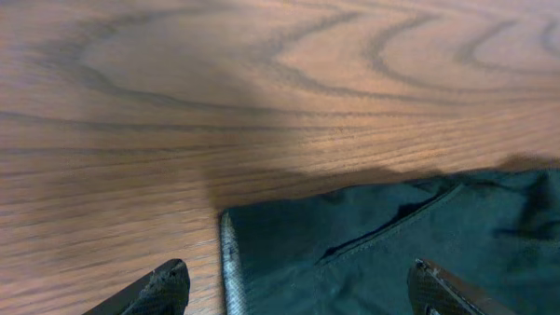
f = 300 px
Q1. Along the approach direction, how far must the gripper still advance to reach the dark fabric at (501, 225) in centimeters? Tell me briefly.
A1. About 12 centimeters.

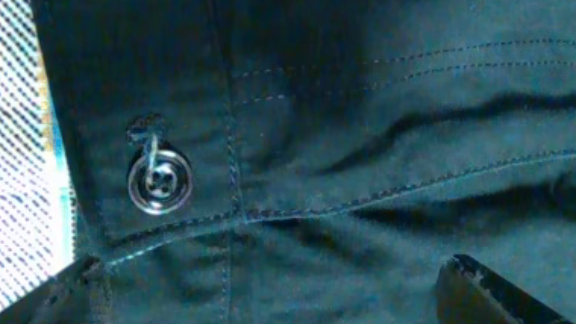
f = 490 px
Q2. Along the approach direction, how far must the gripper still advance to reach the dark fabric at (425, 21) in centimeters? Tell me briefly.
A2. About 7 centimeters.

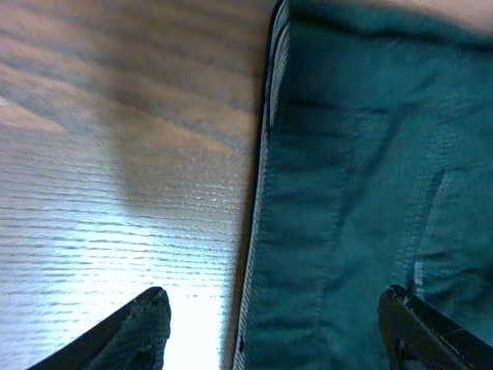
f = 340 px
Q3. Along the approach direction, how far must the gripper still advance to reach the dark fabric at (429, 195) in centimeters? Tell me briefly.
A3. About 11 centimeters.

